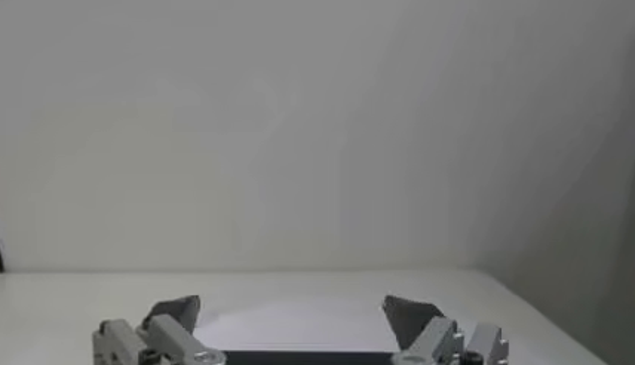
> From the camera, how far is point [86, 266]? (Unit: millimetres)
603 mm
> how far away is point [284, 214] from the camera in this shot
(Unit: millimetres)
623 mm
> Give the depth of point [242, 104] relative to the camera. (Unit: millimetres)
589 mm
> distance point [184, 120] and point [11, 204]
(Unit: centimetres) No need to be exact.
25 cm
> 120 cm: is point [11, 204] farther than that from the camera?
No
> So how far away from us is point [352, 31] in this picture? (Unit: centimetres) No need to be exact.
59 cm
